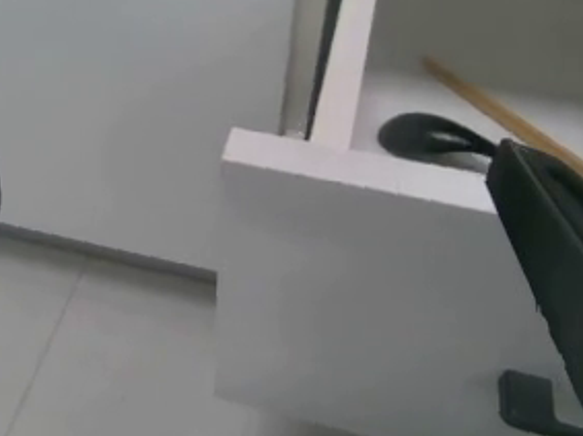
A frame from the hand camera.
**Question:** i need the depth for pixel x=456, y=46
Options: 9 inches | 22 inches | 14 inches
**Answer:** 22 inches

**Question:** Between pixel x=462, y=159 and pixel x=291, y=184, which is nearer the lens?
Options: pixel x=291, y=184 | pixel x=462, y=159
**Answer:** pixel x=291, y=184

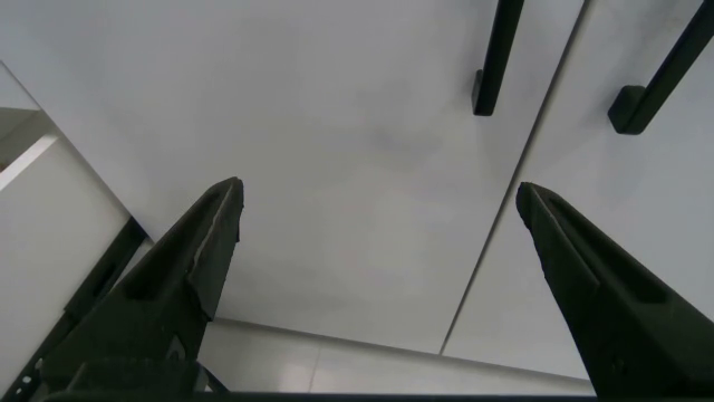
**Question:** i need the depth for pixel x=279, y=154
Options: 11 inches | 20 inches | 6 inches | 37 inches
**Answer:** 11 inches

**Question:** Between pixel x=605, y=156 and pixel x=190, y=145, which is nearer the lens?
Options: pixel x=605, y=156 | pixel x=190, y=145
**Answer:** pixel x=605, y=156

